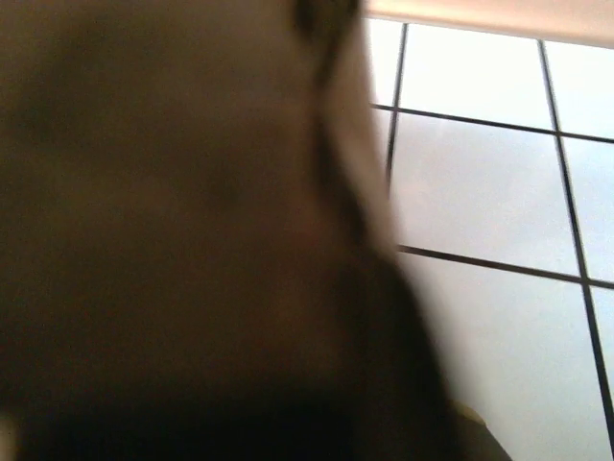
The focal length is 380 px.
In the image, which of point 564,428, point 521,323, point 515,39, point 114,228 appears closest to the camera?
point 564,428

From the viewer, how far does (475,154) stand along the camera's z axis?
22.1 centimetres

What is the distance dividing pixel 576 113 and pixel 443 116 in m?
0.086

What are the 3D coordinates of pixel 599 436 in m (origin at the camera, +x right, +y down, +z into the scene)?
(0.115, 0.079, 0.148)

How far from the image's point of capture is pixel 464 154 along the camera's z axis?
221mm

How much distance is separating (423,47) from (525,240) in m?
0.163

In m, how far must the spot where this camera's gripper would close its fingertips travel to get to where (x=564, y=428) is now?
0.122

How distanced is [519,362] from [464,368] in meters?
0.024

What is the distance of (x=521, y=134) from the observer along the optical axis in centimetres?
23.0

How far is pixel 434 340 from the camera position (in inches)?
6.55

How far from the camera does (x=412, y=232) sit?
19.4 cm

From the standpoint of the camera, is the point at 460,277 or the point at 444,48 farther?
the point at 444,48

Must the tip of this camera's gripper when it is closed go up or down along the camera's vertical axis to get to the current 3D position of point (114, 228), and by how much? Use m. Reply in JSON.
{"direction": "up", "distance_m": 0.038}

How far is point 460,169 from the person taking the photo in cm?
21.5

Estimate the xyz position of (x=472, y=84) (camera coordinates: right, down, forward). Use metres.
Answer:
(0.111, -0.100, 0.252)

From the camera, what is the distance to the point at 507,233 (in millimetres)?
194

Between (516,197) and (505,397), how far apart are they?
0.106 metres

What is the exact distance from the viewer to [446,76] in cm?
25.7

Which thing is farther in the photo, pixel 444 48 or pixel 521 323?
pixel 444 48

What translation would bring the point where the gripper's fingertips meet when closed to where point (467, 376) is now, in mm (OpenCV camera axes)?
(66, 26, 66)

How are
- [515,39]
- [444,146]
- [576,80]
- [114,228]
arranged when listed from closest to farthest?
[114,228] → [444,146] → [576,80] → [515,39]

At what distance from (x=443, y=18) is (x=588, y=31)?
0.358 feet

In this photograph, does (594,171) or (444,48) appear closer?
(594,171)

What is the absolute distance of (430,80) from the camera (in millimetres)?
255

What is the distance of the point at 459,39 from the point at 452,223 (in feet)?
0.540

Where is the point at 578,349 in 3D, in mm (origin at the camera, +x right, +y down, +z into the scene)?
(119, 50, 165)
